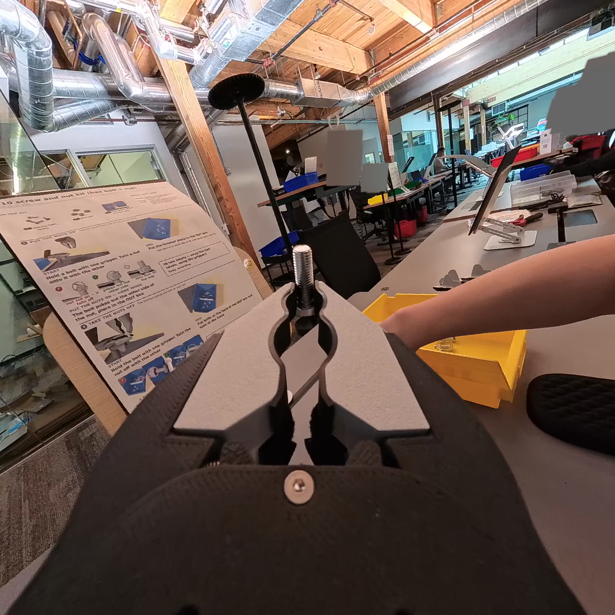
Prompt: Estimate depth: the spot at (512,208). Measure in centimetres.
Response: 155.6 centimetres

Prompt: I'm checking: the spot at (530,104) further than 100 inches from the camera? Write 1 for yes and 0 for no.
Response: 1

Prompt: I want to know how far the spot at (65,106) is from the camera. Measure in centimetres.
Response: 252.1 centimetres

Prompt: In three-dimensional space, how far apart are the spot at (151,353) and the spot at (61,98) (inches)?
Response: 147.0 inches

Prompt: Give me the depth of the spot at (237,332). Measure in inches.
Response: 3.8 inches

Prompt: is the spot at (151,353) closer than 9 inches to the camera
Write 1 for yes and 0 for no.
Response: 0

